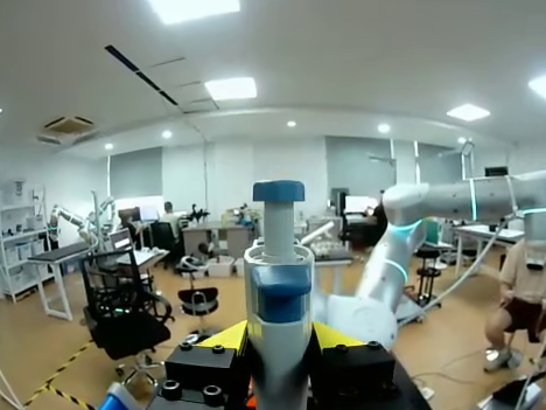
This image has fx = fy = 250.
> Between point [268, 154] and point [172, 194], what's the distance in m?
2.34 meters
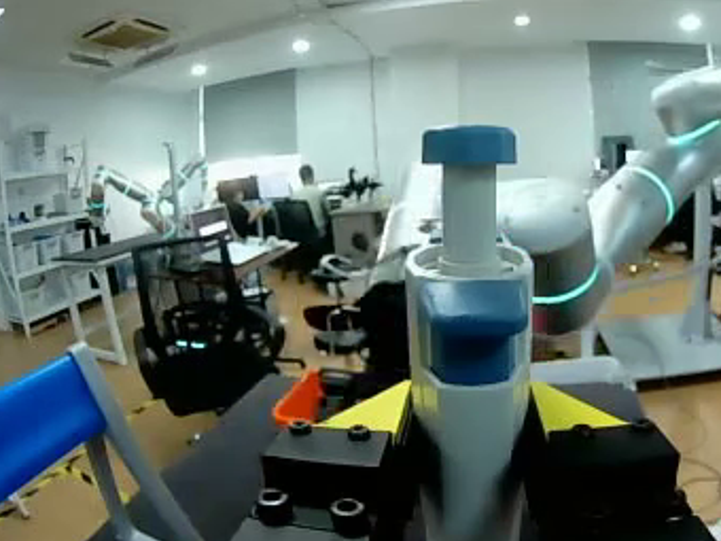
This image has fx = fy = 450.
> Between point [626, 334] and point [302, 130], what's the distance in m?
4.68 meters
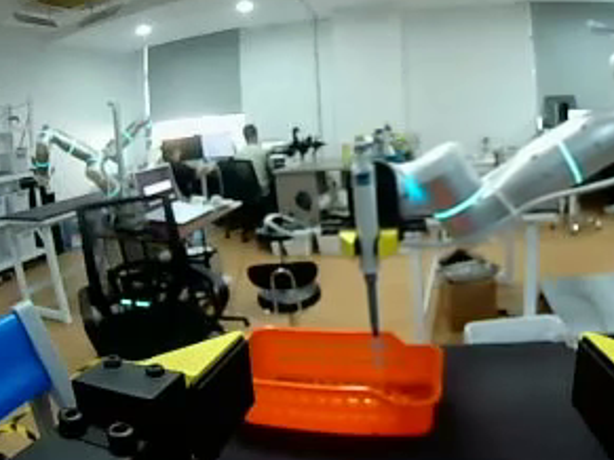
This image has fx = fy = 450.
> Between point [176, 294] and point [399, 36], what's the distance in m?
4.21 meters
